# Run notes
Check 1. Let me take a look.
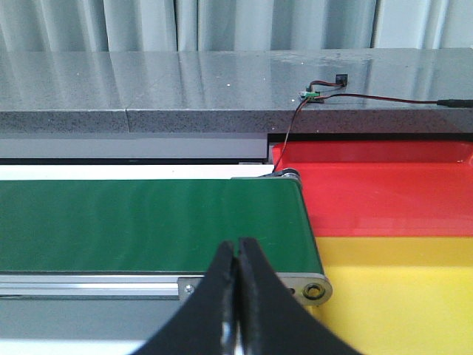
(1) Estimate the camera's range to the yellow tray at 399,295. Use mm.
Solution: ~337 mm
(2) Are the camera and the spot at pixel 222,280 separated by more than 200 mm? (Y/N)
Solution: N
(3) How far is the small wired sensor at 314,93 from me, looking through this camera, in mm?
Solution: ~572 mm
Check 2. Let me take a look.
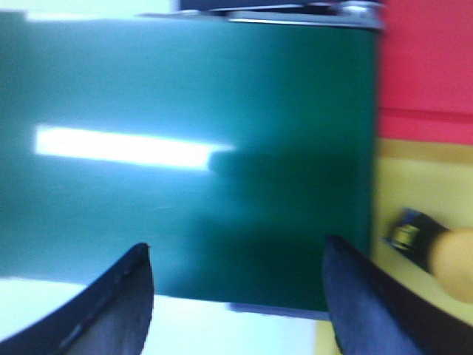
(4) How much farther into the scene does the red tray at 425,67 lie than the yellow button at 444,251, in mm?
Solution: ~72 mm
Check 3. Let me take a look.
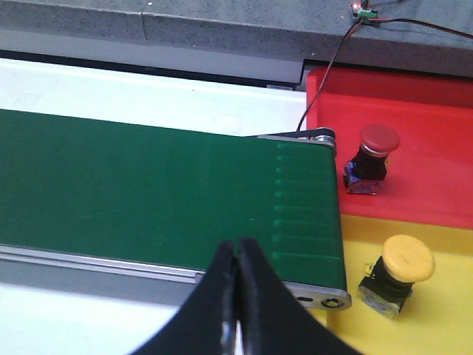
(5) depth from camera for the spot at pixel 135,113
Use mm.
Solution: ~488 mm
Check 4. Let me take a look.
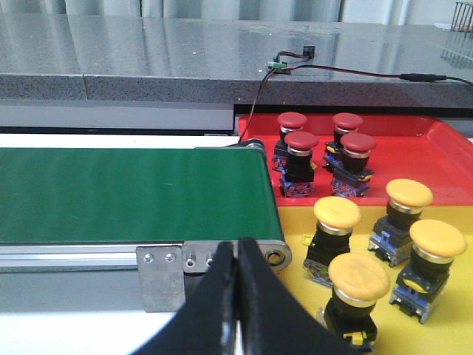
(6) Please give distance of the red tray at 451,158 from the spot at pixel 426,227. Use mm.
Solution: ~303 mm
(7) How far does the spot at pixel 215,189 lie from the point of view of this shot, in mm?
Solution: ~331 mm
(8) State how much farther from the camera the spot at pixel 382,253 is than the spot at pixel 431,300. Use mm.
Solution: ~69 mm
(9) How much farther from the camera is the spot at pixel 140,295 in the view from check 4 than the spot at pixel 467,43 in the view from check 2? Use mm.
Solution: 43 mm
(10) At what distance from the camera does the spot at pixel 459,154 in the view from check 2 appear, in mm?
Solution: ~250 mm
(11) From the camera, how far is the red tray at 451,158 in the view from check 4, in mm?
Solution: ~528 mm
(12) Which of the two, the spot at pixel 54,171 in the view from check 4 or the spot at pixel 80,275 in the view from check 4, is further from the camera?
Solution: the spot at pixel 54,171 in the view from check 4
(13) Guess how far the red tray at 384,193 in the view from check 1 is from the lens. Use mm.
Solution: ~504 mm
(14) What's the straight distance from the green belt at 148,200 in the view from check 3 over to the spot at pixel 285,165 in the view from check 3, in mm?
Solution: ~128 mm
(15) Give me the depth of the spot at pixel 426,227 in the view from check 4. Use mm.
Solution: ~281 mm
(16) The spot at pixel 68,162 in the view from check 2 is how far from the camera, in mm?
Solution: ~197 mm
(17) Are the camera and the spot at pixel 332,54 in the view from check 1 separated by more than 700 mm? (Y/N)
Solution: Y
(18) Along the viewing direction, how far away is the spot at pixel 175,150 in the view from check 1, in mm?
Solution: ~607 mm
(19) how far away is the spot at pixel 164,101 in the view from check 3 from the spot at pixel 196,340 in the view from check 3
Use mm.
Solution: ~470 mm
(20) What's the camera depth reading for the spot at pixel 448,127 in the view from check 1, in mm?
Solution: ~550 mm
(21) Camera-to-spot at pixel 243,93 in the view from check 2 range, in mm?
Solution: ~194 mm
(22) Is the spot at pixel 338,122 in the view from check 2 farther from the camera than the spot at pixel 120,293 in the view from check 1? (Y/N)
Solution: N
